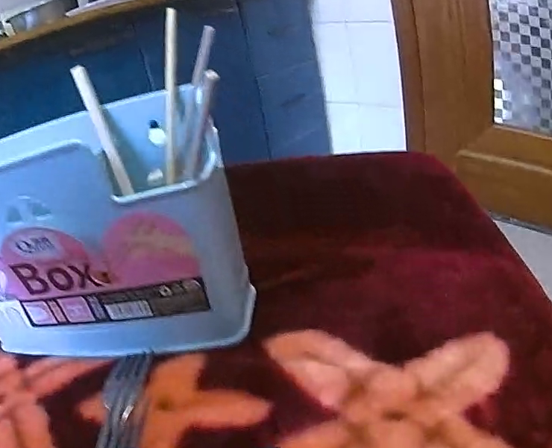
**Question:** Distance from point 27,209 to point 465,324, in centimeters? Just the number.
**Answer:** 25.4

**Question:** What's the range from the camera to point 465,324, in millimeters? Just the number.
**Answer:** 253

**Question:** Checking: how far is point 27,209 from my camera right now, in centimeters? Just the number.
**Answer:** 21.8

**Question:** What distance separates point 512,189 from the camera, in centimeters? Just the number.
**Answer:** 138.9

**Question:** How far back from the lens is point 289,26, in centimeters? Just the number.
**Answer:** 138.6

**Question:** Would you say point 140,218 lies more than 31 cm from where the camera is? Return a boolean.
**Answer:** false

